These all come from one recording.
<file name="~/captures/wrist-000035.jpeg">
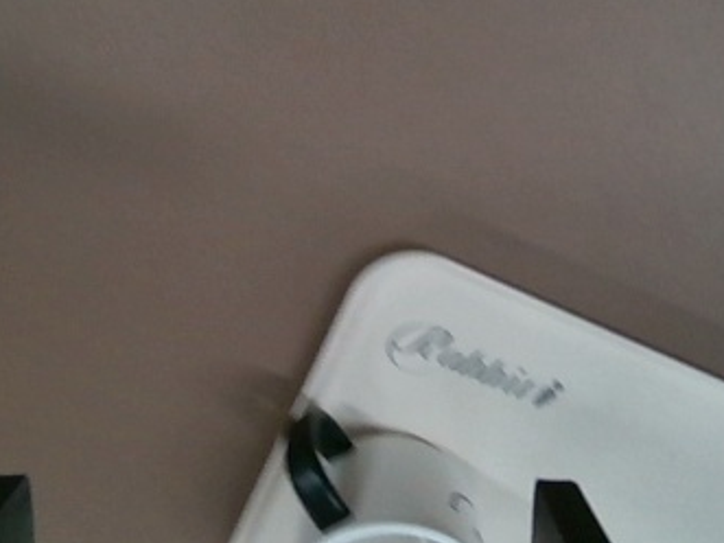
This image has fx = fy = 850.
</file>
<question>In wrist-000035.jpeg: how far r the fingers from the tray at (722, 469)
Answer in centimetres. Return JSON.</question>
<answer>{"result_cm": 33.4}</answer>
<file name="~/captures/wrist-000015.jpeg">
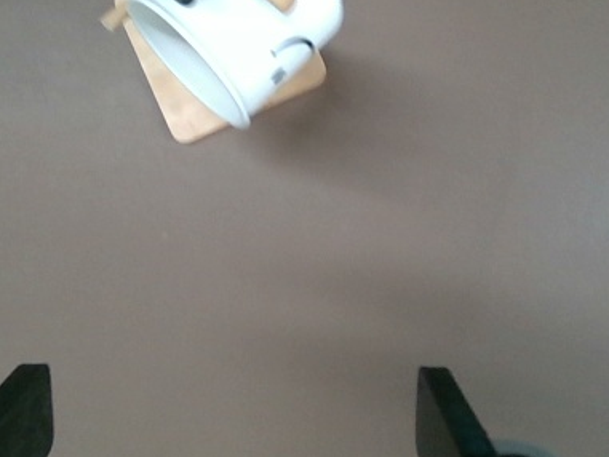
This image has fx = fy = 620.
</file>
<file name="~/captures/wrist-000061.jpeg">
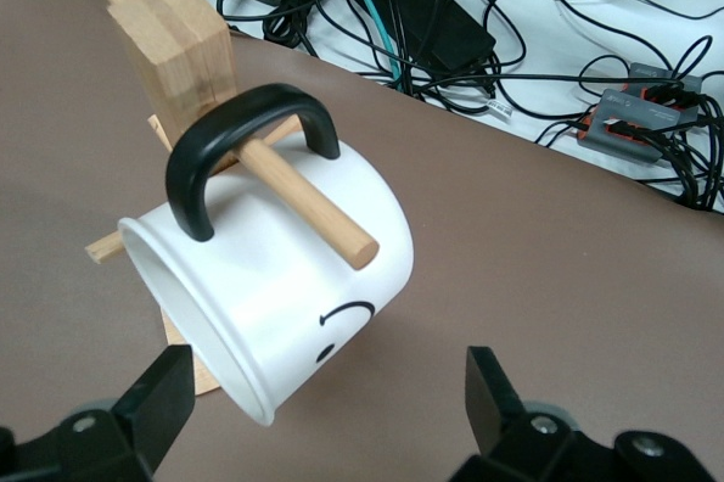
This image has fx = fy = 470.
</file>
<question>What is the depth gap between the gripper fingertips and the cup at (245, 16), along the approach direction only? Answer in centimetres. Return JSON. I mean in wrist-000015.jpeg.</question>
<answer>{"result_cm": 15.8}</answer>
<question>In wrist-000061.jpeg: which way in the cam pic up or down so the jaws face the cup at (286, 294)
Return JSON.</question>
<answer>{"result": "up"}</answer>
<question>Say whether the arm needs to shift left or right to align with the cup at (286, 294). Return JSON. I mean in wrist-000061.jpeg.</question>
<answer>{"result": "left"}</answer>
